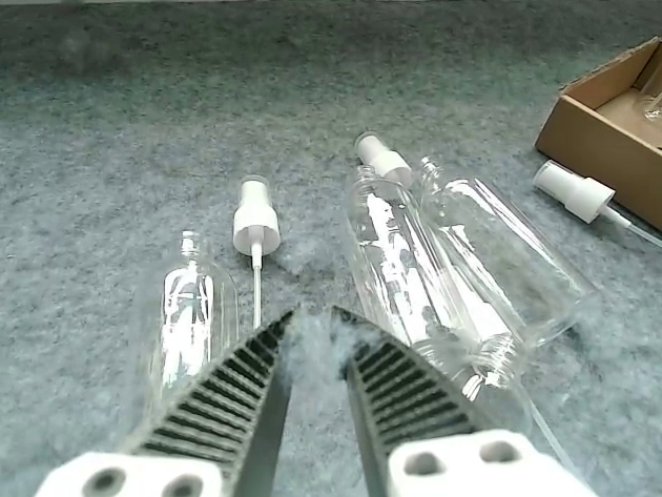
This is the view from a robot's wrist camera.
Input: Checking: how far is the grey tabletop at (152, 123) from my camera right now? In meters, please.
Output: Roughly 0.293 m.
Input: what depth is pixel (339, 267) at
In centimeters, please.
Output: Somewhere near 24.1 cm.
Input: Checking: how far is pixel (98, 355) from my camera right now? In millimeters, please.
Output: Roughly 197 mm.
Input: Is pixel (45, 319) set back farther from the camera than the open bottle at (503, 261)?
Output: no
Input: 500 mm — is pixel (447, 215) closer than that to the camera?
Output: yes
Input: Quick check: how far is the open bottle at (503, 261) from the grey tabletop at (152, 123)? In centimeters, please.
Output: About 22.2 cm, straight-line.
